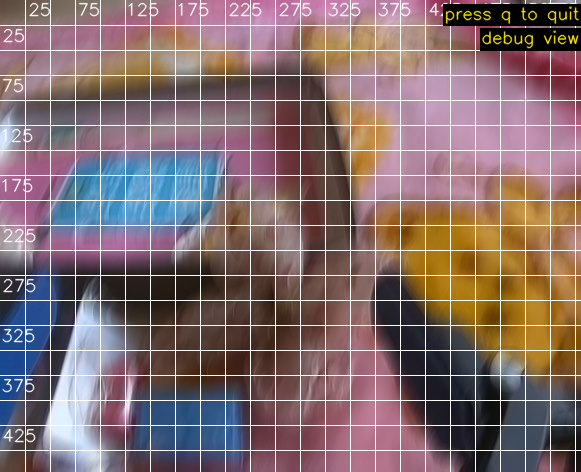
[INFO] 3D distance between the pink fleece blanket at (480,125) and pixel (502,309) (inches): 7.6
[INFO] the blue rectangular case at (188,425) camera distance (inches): 6.8
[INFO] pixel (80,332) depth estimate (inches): 7.3
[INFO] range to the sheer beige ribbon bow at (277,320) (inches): 7.8
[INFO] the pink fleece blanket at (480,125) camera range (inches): 14.0
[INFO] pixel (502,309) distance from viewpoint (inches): 8.6
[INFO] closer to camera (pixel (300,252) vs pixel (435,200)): pixel (300,252)
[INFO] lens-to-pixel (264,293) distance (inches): 7.6
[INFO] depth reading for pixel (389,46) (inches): 20.0
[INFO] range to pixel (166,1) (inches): 33.7
